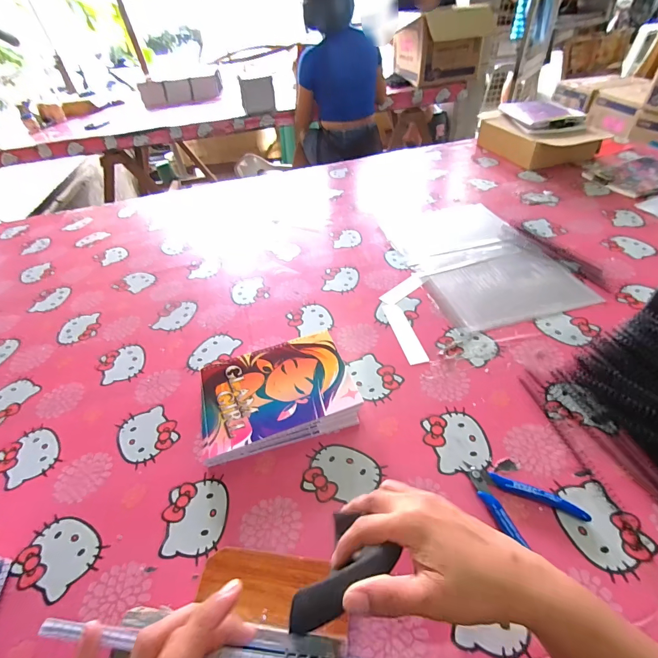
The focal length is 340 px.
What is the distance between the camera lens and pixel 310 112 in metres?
1.654

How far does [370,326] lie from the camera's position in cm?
57.9

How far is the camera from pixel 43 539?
38.6 centimetres

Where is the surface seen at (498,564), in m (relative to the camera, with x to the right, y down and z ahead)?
(0.106, 0.146, 0.214)

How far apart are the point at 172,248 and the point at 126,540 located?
25.19 inches

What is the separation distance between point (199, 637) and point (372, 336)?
0.437m

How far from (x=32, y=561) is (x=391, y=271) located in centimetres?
65.4

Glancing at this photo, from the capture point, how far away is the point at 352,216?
86.6cm

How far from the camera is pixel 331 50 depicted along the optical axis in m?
1.482

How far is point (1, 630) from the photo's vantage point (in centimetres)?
33.1

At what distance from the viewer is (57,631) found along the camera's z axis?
213 millimetres

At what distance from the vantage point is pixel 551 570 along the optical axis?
0.218m

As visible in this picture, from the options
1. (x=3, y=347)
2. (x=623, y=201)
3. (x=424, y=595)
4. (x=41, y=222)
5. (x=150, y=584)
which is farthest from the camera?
(x=41, y=222)

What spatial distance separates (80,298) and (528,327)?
848 mm

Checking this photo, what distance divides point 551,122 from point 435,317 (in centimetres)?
80.4

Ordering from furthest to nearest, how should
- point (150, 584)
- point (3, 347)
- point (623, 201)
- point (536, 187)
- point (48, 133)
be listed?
point (48, 133) > point (536, 187) > point (623, 201) > point (3, 347) > point (150, 584)

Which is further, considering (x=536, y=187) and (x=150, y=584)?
(x=536, y=187)

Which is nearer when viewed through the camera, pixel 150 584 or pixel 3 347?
pixel 150 584

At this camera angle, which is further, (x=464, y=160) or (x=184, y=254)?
(x=464, y=160)

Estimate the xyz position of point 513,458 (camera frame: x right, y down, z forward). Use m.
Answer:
(0.216, 0.152, 0.403)

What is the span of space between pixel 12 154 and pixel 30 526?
205.4 cm

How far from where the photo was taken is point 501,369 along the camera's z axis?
491 millimetres

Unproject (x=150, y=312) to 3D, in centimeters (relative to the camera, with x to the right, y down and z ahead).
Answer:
(-34.2, -3.2, 65.9)
